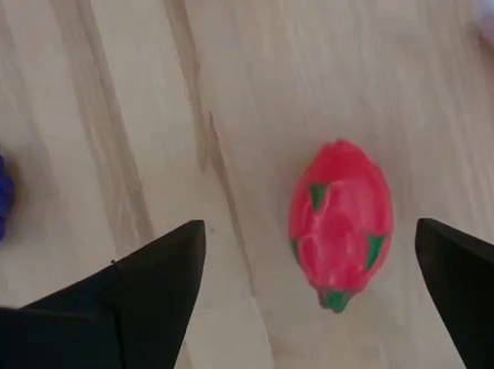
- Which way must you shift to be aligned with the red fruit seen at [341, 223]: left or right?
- Right
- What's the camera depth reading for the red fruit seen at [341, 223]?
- Around 0.145 m
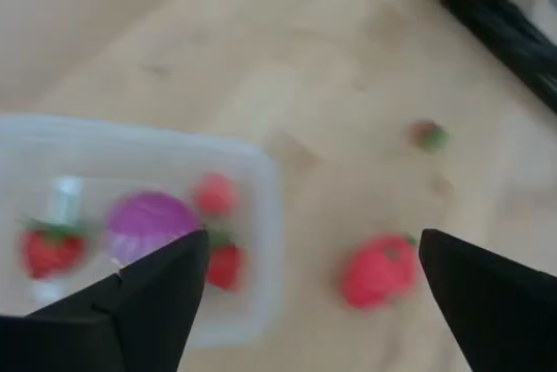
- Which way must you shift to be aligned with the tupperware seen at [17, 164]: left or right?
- Left
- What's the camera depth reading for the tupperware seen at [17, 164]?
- Around 0.220 m
